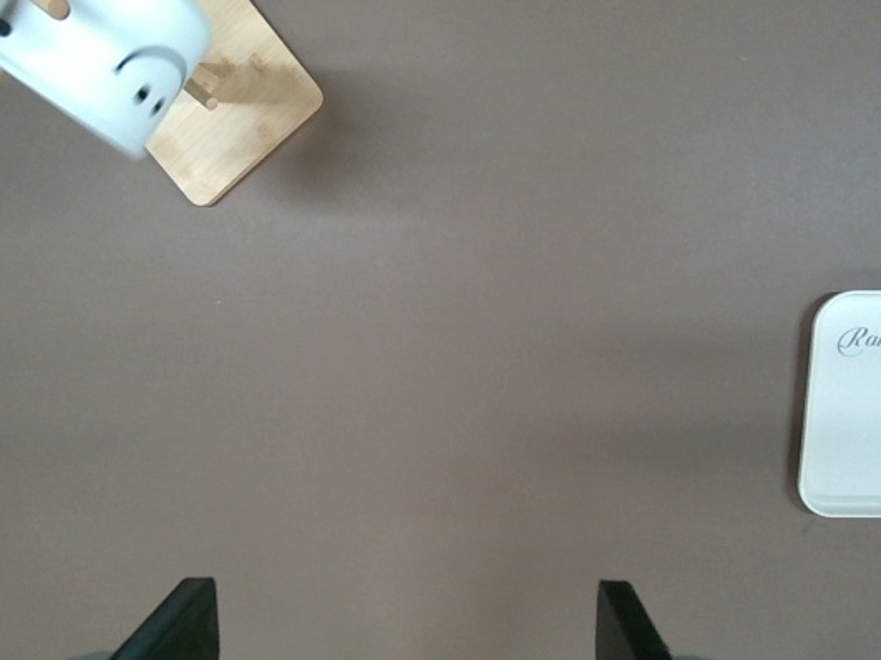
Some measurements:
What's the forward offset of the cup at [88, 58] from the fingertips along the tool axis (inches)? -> 7
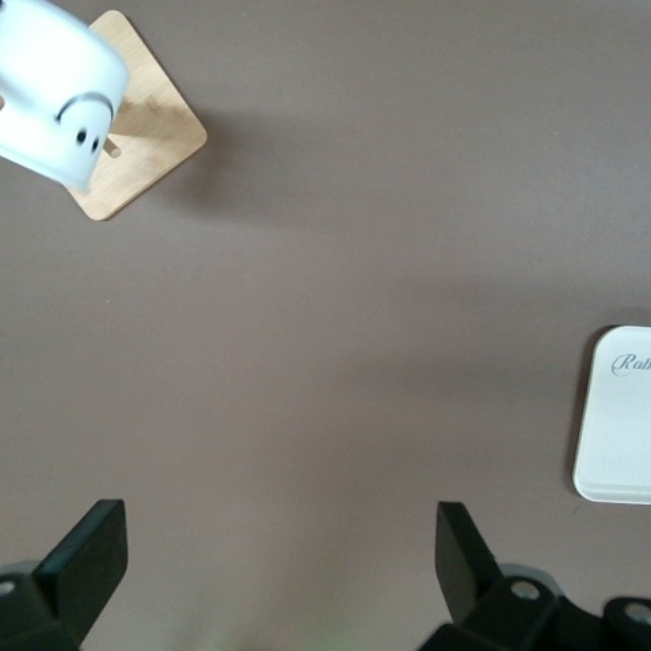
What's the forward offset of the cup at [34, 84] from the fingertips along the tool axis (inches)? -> 6
